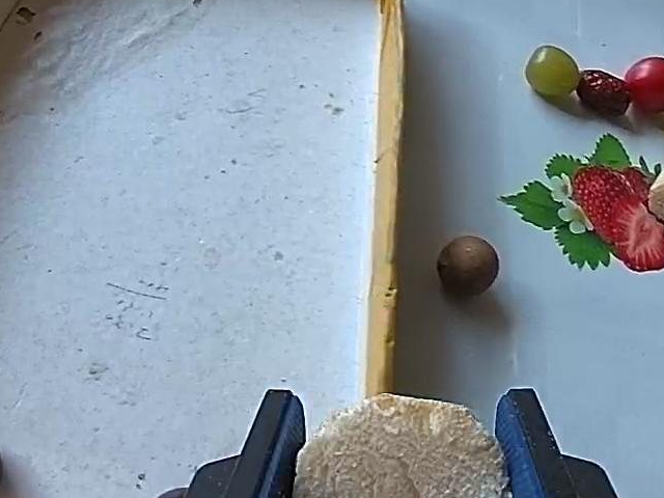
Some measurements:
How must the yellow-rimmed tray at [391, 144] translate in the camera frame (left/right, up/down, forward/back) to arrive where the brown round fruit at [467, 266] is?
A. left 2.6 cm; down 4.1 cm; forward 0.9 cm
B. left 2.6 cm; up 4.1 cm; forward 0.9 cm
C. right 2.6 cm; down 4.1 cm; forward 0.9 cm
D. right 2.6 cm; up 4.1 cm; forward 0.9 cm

C

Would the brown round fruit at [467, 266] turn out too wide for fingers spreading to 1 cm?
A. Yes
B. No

A

